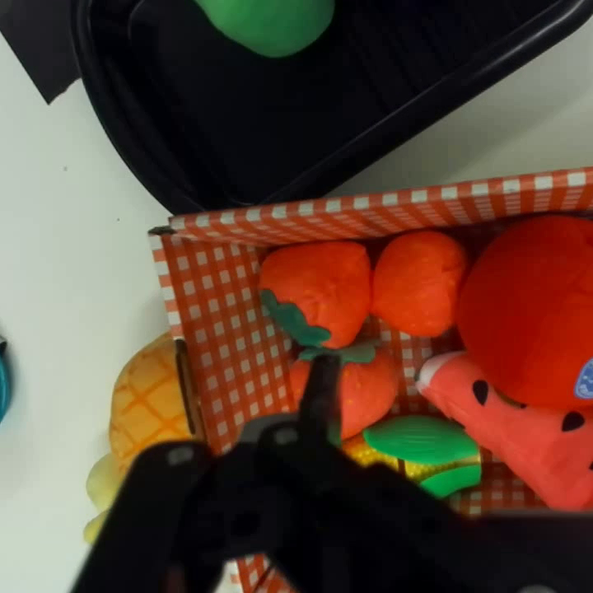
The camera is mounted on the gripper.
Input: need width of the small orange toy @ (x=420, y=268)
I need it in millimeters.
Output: Roughly 38 mm.
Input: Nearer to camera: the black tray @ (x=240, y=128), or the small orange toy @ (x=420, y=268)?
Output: The small orange toy.
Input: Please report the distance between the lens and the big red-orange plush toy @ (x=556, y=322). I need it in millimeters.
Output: Roughly 221 mm.
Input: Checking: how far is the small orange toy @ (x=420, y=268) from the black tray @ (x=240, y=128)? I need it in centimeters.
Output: Roughly 14.0 cm.
